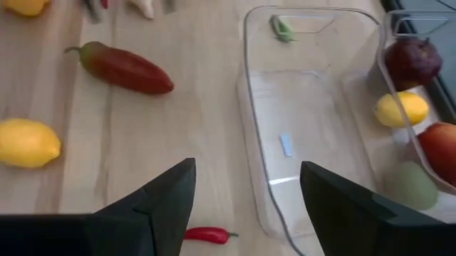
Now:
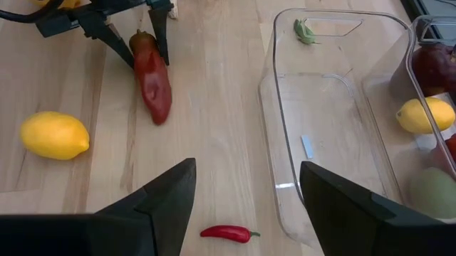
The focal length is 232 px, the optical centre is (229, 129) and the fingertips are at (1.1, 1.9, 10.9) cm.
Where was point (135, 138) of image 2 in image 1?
[110, 143]
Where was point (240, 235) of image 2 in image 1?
[218, 237]
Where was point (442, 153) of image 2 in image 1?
[414, 147]
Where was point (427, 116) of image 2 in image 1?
[399, 111]
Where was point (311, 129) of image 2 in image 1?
[290, 126]
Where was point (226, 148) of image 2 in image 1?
[204, 148]
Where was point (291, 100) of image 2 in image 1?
[270, 98]
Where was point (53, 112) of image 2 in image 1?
[22, 119]
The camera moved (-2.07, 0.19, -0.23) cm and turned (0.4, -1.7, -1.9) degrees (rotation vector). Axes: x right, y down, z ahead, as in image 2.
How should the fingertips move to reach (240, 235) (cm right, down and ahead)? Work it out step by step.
Match in image 1: (218, 237)
Lens distortion: small
Without the rotation = (218, 237) rotated by (-0.4, 1.7, 1.9) degrees = (221, 239)
Disparity in x = 221 − 240 = -19 px
Pixels from centre = 221 − 229 = -8 px
Depth = (focal length × move right − pixels from centre × move ahead) ÷ disparity = (232 × (-2.07) − (-8) × (-0.23)) ÷ (-19) = (-480.24 − 1.84) ÷ (-19) = -482.08 ÷ (-19) = 25.4 cm
Right of the camera ≈ 1.2 cm
Down from the camera ≈ 11.8 cm
Offset = (right, down, depth) − fingertips = (1.2, 11.8, 25.4) − (1.1, 1.9, 10.9) = (0.1, 9.9, 14.5) cm
Between the fingers? no
